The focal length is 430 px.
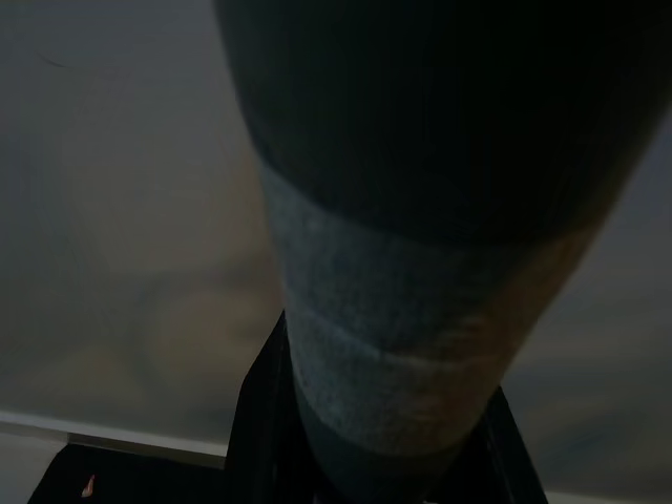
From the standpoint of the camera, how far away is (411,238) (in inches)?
2.14

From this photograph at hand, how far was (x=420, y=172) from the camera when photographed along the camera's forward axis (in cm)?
5.3

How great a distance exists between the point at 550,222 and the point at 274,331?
0.147 feet

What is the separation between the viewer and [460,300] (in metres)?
0.055

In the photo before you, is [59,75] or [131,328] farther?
[131,328]

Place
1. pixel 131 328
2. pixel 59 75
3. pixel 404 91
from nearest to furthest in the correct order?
1. pixel 404 91
2. pixel 59 75
3. pixel 131 328

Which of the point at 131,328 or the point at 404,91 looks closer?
the point at 404,91

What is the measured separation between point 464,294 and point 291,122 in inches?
1.35

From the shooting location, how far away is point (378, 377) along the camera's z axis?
0.183 ft

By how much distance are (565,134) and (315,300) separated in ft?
0.129

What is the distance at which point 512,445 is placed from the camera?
0.060 metres

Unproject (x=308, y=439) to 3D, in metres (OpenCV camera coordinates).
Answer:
(-0.005, 0.029, 0.065)

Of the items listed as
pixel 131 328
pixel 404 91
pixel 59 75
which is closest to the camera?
pixel 404 91

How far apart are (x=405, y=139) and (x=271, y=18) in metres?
0.026

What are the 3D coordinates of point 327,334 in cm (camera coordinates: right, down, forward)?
(-0.2, 1.2, 5.8)

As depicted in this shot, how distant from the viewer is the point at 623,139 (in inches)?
2.28

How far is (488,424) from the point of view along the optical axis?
0.204 feet

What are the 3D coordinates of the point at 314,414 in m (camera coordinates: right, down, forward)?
(-0.004, 0.025, 0.063)

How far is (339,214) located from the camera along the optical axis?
5.7cm

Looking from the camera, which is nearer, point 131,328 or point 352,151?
point 352,151

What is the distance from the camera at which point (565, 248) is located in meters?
0.059

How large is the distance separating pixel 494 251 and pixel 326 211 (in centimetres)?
2.3
